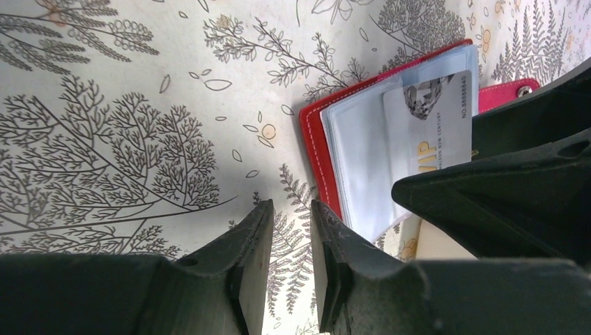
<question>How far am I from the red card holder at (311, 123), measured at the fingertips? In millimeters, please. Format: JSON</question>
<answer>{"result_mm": 43}</answer>
